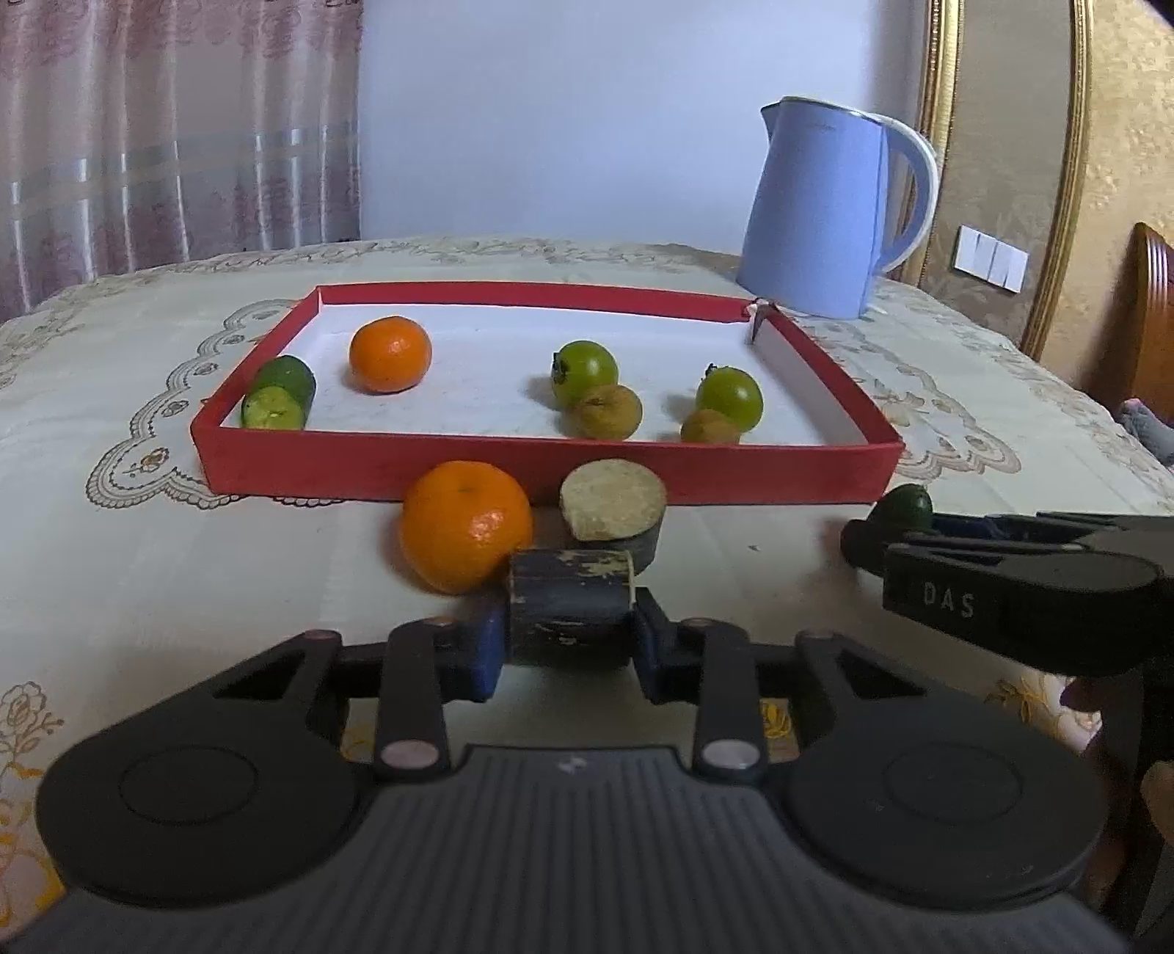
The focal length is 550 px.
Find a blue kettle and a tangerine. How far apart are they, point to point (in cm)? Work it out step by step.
Blue kettle: at (813, 249), depth ≈ 49.2 cm
Tangerine: at (467, 514), depth ≈ 16.3 cm
Gap across the image ≈ 36.5 cm
Depth gap = 49.2 − 16.3 = 32.9 cm
Straight-line distance = √(gap across the image² + depth gap²) = √(36.5² + 32.9²) = 49.1 cm
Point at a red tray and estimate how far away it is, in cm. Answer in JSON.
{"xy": [841, 459], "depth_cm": 21.9}
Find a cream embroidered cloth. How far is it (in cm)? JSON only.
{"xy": [140, 581], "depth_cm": 15.4}
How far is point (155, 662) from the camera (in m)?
0.129
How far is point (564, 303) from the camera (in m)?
0.359
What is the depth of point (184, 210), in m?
0.719
